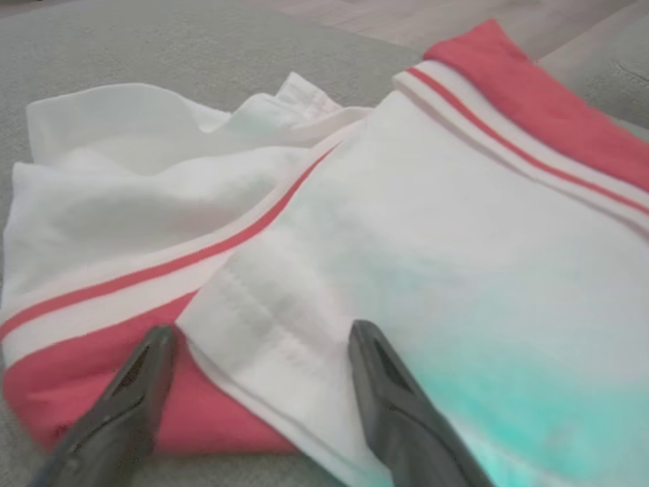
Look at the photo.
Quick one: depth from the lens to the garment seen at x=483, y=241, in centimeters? around 12.3 cm
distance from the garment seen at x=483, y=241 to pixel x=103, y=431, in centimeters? around 10.3 cm
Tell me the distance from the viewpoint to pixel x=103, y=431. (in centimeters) around 6.6 cm
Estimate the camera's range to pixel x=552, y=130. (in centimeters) around 14.8 cm
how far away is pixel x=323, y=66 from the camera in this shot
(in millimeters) around 245 mm
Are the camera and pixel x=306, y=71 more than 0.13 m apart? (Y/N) Y
